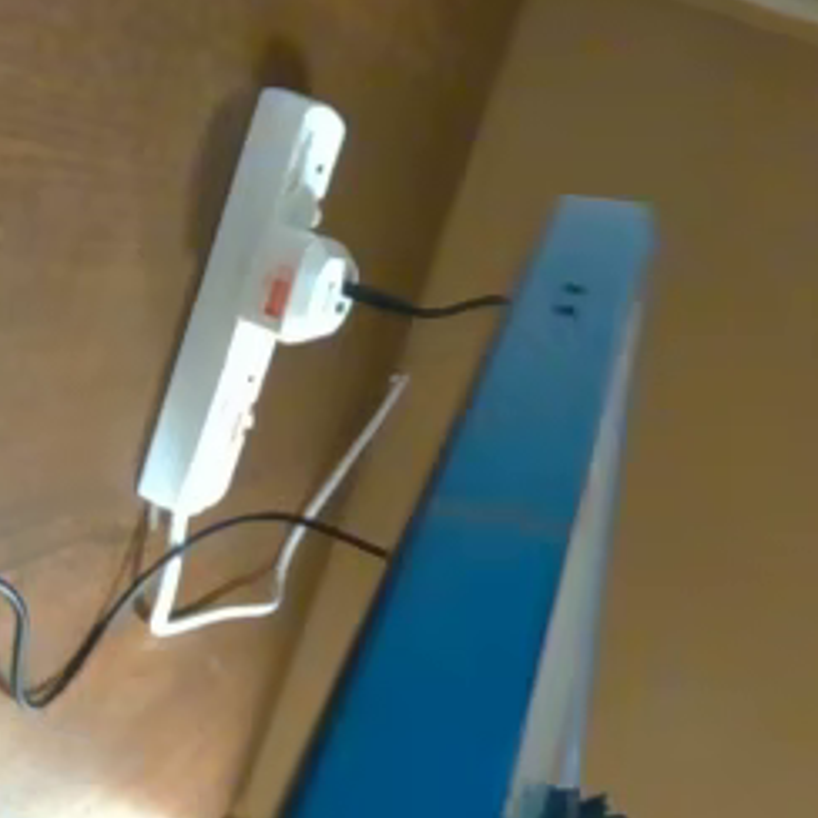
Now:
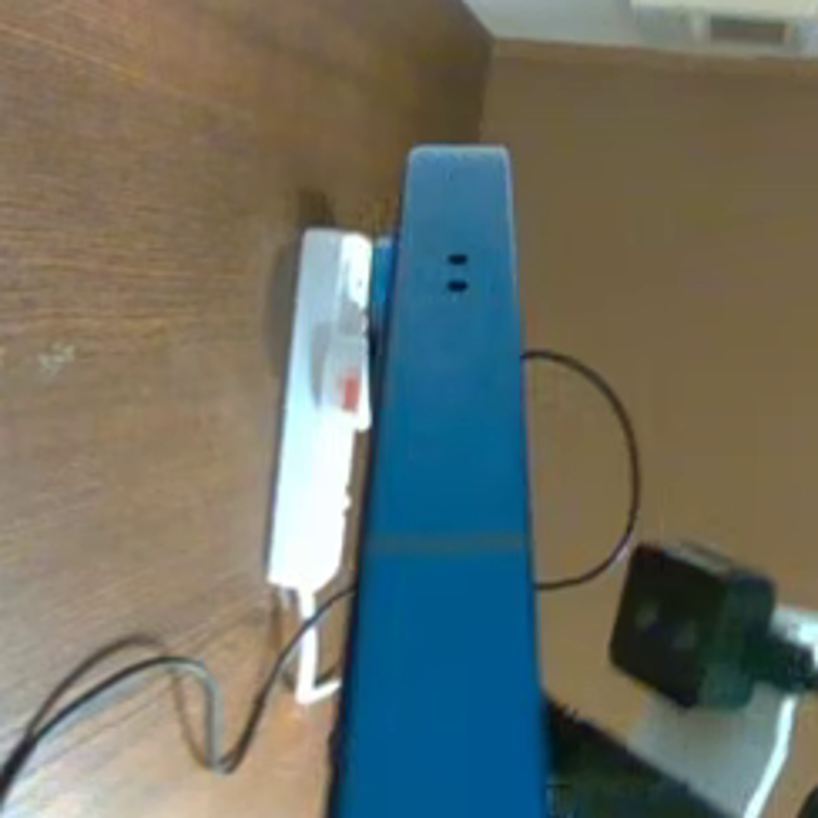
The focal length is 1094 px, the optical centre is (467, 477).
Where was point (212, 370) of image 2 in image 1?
[102, 228]
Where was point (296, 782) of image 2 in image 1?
[134, 720]
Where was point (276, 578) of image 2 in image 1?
[148, 494]
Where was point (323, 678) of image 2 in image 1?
[186, 611]
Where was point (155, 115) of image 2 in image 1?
out of view
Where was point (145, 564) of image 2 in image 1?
out of view
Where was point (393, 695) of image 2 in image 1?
on the gripper
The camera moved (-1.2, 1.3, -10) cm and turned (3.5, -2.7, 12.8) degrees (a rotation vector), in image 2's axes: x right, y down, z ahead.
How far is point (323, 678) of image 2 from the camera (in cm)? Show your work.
Match in image 1: (186, 611)
Lens distortion: small
Corrected for the turn = (186, 611) rotated by (-3.5, 2.7, -12.8) degrees = (281, 731)
Parallax in y = 731 - 678 = 53 px
Pixels from centre = 731 - 477 = 254 px
Depth = (focal length * move down - pixels from centre * move ahead) / parallax = (1094 * 1.3 - 254 * (-10)) / 53 = (1422.2 - (-2540)) / 53 = 3962.2 / 53 = 74.8 cm
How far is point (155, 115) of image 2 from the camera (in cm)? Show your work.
Match in image 1: out of view, so can't triangulate
Depth by eye ≈ 43.8 cm
